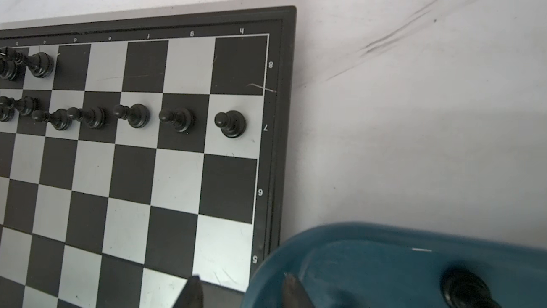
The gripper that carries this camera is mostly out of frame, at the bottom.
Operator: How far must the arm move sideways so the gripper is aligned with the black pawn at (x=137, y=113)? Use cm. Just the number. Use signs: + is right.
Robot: -6.6
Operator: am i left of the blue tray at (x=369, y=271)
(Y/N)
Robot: Y
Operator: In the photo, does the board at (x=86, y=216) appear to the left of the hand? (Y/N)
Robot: Y
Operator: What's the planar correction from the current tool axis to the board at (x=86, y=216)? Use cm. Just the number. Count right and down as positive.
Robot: [-10.9, 5.7]
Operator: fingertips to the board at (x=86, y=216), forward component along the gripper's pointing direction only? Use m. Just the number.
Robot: 0.096
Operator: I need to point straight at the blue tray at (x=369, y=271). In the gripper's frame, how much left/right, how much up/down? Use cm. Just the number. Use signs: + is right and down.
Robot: [7.3, 4.7]
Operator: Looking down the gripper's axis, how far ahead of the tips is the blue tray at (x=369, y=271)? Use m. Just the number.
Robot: 0.044
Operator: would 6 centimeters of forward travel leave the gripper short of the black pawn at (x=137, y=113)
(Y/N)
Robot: Y
